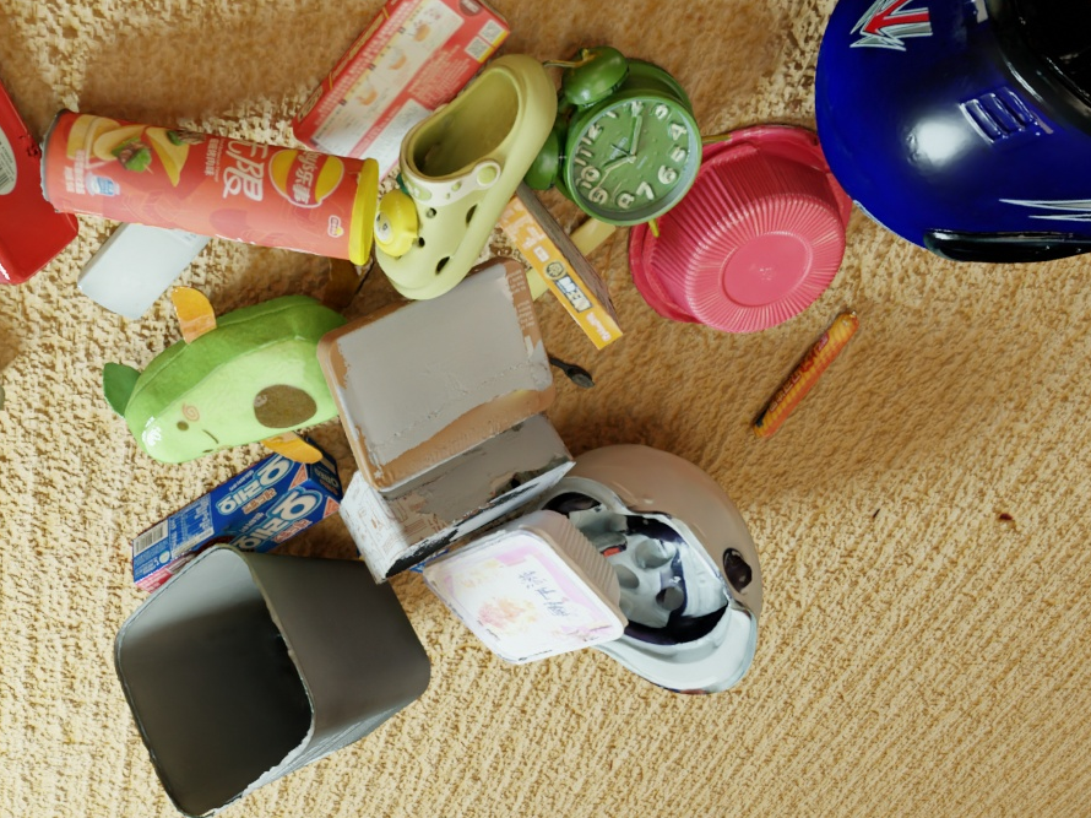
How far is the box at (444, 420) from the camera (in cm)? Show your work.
Edges: (346, 490), (553, 396)
Real span across the line of sight: about 18.4 cm
Apparent span = sqrt((553 - 346)^2 + (490 - 396)^2) = 227 px
Focal length: about 1120 px
Depth = focal length * real span / apparent span = 1120 * 18.4 / 227 = 90.8 cm
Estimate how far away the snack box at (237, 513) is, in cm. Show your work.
Edges: (133, 580), (336, 463)
Real span across the line of sight: about 21.5 cm
Apparent span = sqrt((336 - 133)^2 + (580 - 463)^2) = 234 px
Depth = focal length * real span / apparent span = 1120 * 21.5 / 234 = 102.9 cm
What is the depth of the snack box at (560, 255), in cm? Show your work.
Edges: (509, 202), (618, 338)
Real span across the line of sight: about 13.4 cm
Apparent span = sqrt((618 - 509)^2 + (338 - 202)^2) = 174 px
Depth = focal length * real span / apparent span = 1120 * 13.4 / 174 = 86.3 cm
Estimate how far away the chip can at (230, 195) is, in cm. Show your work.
Edges: (40, 159), (376, 214)
Real span across the line of sight: about 22.9 cm
Apparent span = sqrt((376 - 40)^2 + (214 - 159)^2) = 340 px
Depth = focal length * real span / apparent span = 1120 * 22.9 / 340 = 75.4 cm
